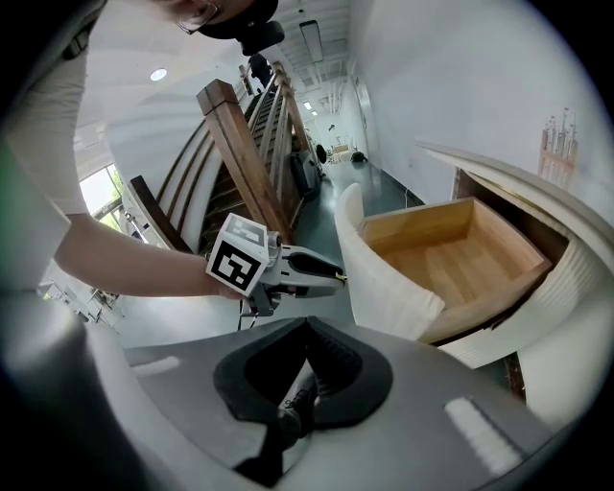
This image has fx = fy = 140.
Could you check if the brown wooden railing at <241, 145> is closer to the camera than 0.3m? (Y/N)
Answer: N
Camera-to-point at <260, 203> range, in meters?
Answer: Approx. 0.89m
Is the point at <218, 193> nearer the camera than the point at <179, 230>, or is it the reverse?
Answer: The point at <179, 230>
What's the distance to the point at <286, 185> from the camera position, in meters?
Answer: Approx. 1.62m
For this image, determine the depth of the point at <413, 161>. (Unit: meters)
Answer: Approx. 1.14m
